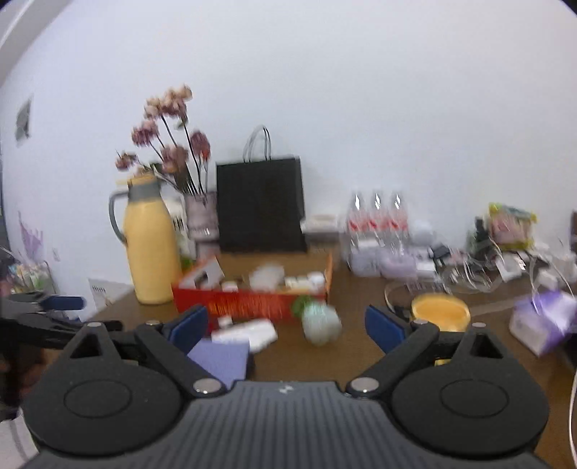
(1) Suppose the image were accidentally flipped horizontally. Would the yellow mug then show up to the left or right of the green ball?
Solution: left
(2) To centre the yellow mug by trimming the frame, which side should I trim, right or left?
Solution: left
